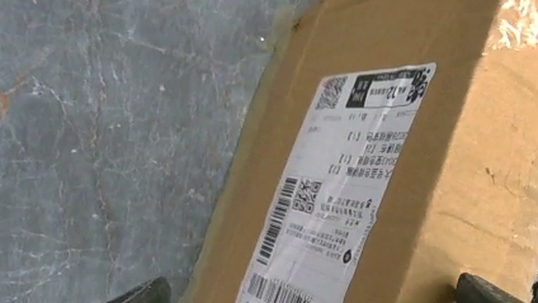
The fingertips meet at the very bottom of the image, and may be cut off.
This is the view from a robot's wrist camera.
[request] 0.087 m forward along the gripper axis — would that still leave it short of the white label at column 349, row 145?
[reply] no
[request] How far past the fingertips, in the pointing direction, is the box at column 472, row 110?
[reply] That'd be 0.041 m.
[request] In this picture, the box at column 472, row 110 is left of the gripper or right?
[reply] That's right.
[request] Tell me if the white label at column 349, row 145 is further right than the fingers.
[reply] yes
